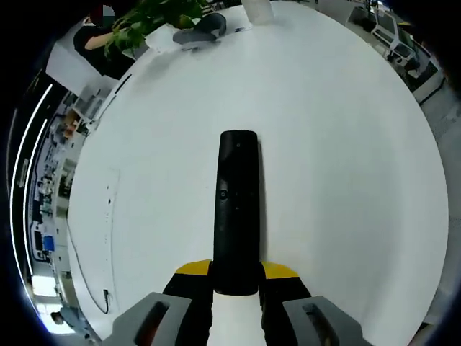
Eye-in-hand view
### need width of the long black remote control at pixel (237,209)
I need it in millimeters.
36

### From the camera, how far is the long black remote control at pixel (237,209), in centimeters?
11.7

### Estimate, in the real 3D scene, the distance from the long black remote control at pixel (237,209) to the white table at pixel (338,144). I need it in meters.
0.122

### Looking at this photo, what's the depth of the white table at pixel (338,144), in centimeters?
12.9

